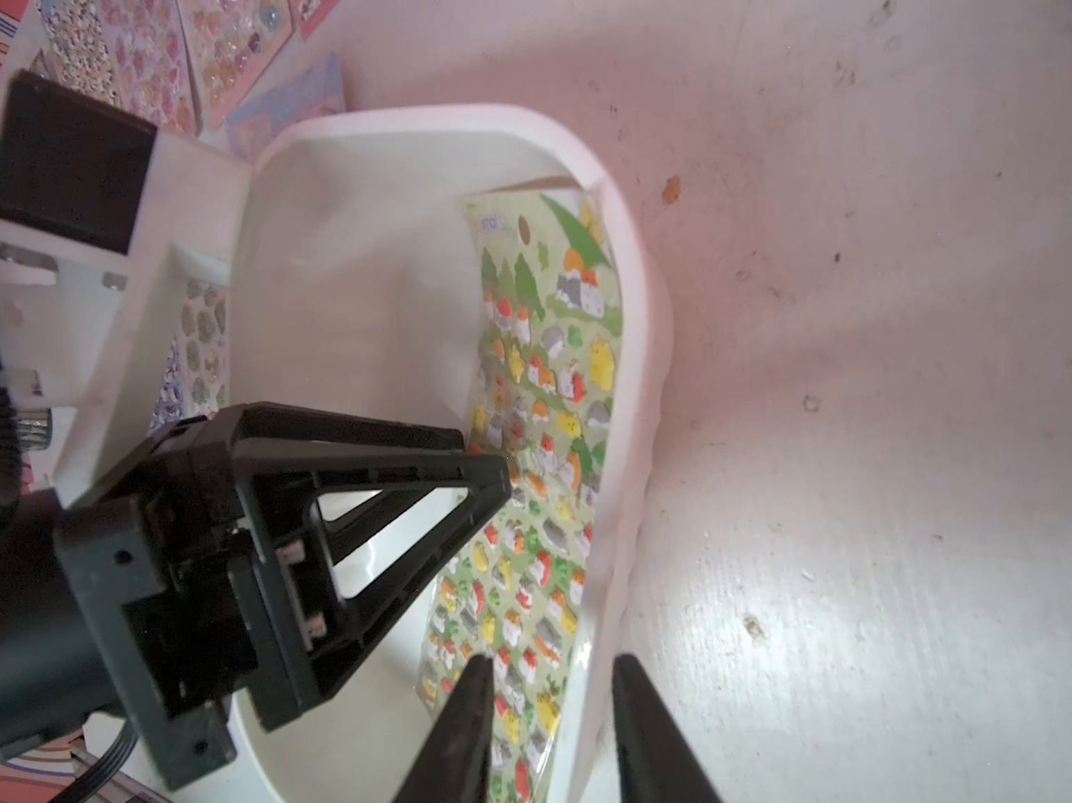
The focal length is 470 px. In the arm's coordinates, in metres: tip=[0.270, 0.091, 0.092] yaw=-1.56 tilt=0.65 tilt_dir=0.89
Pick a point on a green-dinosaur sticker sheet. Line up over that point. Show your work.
Green-dinosaur sticker sheet: pixel (542, 394)
Spot straight below the gripper: (603, 628)
Error right in the image ≈ -0.050 m
Error up in the image ≈ 0.053 m
Image right, in the arm's axes = (cos(yaw), sin(yaw)) = (cos(-1.56), sin(-1.56)) = (0.011, -1.000)
Image up, in the arm's axes = (-sin(yaw), cos(yaw)) = (1.000, 0.011)
Move = error right × image right + error up × image up = -0.050 × (0.011, -1.000) + 0.053 × (1.000, 0.011) = (0.052, 0.051) m
New position = tip + move = (0.270, 0.091) + (0.052, 0.051) = (0.322, 0.142) m
Distance to move = √(0.052² + 0.051²) = 0.073 m
Lined up before moving (within 0.02 m)? 0.073 ≥ 0.02, so no
